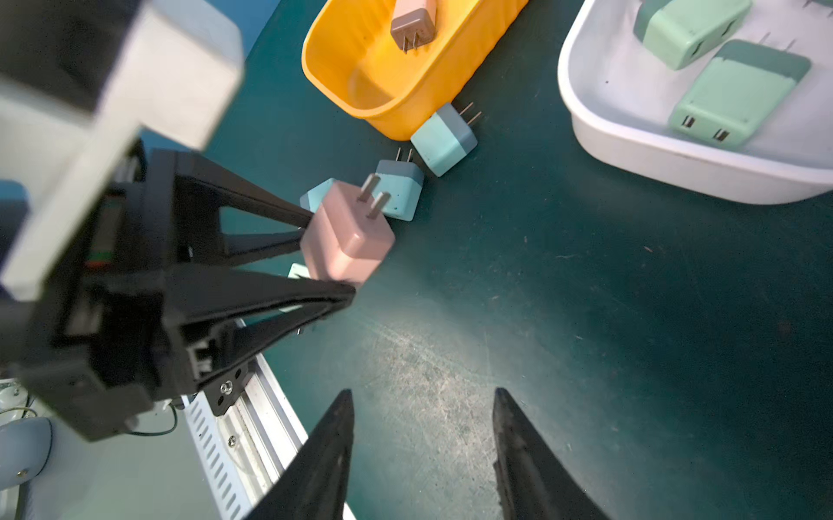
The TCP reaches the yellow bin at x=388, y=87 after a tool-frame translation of 3.7 cm left, 9.1 cm up and 29.7 cm forward.
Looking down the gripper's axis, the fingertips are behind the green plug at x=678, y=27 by 16.9 cm.
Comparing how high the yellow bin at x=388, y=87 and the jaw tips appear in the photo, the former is higher.
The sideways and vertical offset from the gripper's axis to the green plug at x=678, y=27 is 16.5 cm right and 12.3 cm up.
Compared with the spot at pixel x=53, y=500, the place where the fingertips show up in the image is higher.
